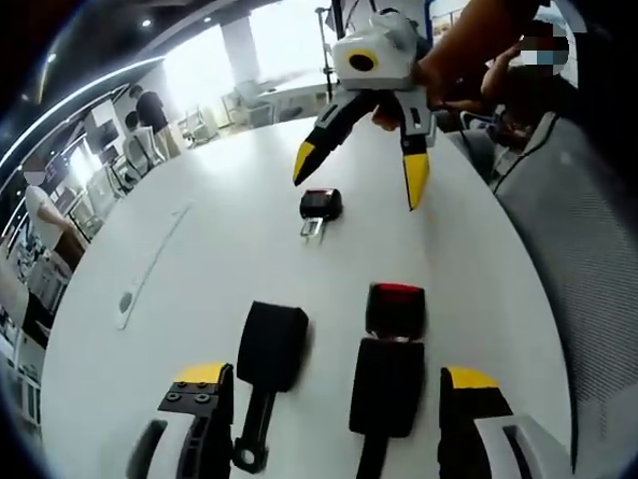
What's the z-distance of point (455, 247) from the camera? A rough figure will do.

About 23 centimetres

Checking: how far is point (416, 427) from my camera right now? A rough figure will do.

About 12 centimetres

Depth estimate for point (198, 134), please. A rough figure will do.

About 331 centimetres

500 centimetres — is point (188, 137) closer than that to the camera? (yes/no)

Yes

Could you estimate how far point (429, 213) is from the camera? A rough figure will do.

About 27 centimetres

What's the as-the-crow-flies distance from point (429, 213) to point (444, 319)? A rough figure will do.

About 15 centimetres

